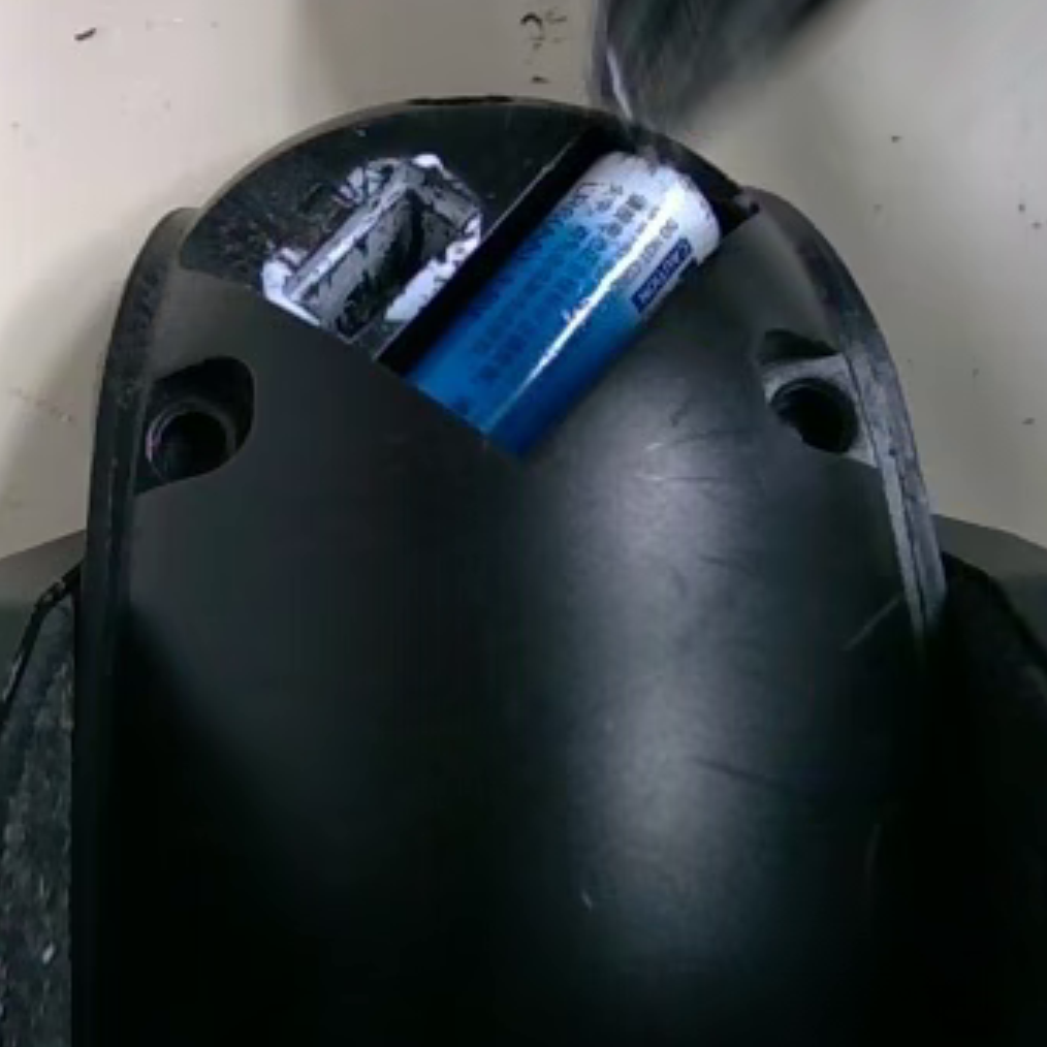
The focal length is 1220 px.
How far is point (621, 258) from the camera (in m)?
0.087
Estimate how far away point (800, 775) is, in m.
0.072
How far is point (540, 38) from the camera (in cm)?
12.7
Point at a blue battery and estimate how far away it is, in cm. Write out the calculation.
Position in the image: (599, 264)
Opposite edges: (518, 252), (624, 347)
Apparent size = √((624 - 518)² + (347 - 252)²) = 142 px
Real size ≈ 1.0 cm
Depth = focal length · real size / apparent size = 1220 · 1.0 / 142 = 8.6 cm
